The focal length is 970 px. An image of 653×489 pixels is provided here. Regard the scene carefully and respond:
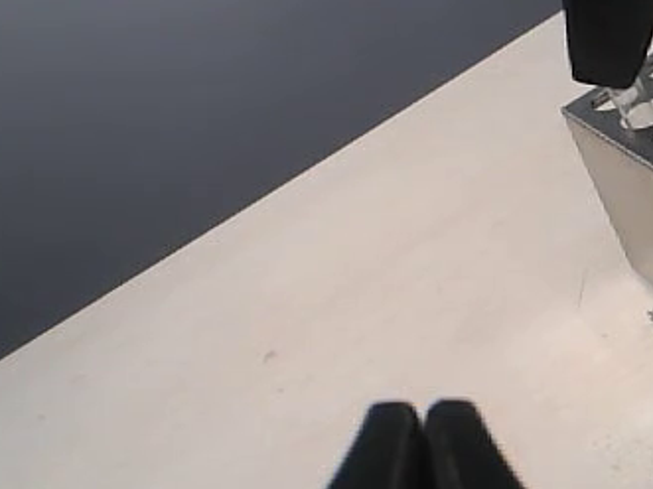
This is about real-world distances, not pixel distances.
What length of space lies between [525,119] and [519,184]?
7.7cm

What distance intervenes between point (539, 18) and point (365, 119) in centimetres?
22.0

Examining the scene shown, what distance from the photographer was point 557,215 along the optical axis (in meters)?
0.506

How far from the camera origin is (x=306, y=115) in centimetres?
104.2

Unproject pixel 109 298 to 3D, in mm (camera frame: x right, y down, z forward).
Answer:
(-157, 39, 728)

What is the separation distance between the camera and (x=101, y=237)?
1063 millimetres

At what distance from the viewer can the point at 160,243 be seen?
3.547 ft

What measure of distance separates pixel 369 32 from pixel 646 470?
0.736 m

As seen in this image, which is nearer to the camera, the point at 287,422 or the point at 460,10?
the point at 287,422

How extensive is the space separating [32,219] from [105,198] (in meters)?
0.076

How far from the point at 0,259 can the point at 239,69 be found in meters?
0.321

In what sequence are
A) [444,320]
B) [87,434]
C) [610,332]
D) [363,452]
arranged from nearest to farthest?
[363,452]
[610,332]
[444,320]
[87,434]

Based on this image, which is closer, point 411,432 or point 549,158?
point 411,432

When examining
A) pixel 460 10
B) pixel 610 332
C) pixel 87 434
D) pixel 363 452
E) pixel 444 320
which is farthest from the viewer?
pixel 460 10

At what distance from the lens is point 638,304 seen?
416 millimetres

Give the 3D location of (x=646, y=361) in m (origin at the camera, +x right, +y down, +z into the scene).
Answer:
(0.130, 0.048, 0.388)

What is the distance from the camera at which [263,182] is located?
1070 mm

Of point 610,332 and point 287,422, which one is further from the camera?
point 287,422

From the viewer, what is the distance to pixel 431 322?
0.488m

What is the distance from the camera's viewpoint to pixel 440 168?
61.6 centimetres

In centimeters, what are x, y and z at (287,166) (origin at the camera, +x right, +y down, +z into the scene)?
(-4.3, -8.5, 106.6)

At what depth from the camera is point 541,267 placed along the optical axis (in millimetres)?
476

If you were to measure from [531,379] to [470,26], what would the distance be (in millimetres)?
684
